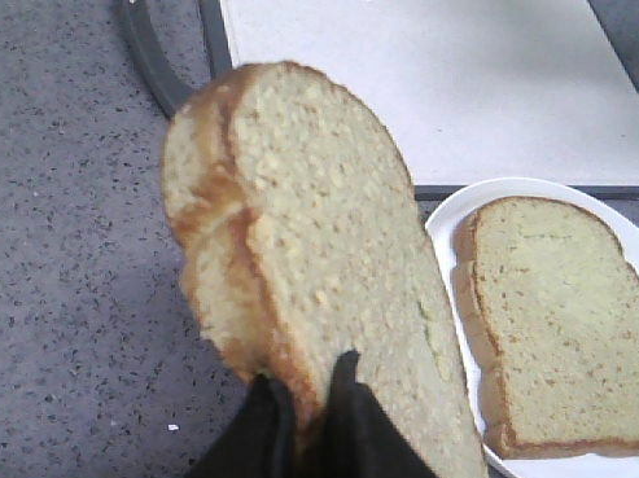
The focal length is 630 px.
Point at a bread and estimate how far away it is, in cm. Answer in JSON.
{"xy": [580, 378], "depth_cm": 30.8}
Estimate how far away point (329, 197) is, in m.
0.143
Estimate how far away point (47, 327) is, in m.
0.263
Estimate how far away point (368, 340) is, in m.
0.138
